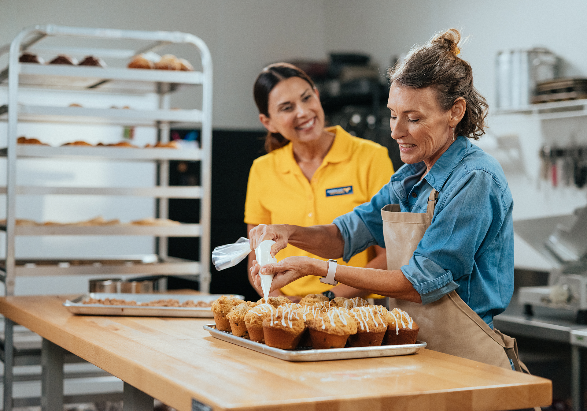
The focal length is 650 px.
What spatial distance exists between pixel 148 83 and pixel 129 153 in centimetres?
54

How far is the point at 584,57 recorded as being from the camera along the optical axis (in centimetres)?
383

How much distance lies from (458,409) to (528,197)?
324cm

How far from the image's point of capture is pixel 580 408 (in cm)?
293

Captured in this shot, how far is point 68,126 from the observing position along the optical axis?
488 cm

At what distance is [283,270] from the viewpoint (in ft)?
5.34

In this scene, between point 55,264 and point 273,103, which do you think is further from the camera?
point 55,264

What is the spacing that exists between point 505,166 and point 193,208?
245cm

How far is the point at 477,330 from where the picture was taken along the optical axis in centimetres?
160

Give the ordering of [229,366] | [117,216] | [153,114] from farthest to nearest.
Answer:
[117,216]
[153,114]
[229,366]

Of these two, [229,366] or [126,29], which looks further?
[126,29]

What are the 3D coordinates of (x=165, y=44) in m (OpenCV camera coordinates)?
(-0.66, -0.83, 3.34)

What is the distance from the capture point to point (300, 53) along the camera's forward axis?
6.50m

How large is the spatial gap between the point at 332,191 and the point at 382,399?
4.24ft

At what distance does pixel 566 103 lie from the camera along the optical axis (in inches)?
137

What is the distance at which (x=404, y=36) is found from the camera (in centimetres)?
543

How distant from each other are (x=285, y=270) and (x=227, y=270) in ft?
12.3

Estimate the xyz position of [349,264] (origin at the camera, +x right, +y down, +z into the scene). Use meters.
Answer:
(0.21, 0.22, 2.42)

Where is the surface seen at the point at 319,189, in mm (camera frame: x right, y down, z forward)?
(100, -59, 2436)

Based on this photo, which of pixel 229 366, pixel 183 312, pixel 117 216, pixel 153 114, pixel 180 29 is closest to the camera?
pixel 229 366

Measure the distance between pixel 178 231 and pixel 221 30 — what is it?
11.8ft

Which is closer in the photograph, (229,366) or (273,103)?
(229,366)

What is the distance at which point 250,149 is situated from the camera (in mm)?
5520
